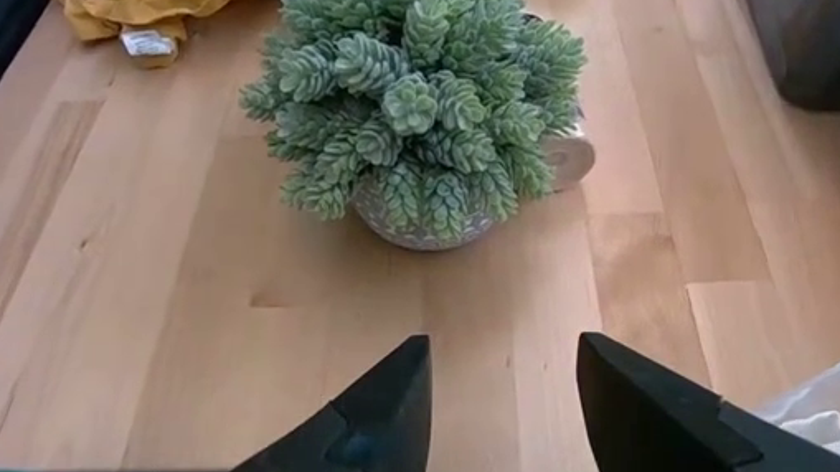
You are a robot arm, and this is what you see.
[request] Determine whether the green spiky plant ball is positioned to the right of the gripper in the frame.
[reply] Nope
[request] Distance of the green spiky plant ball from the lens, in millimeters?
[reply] Approximately 192 millimetres
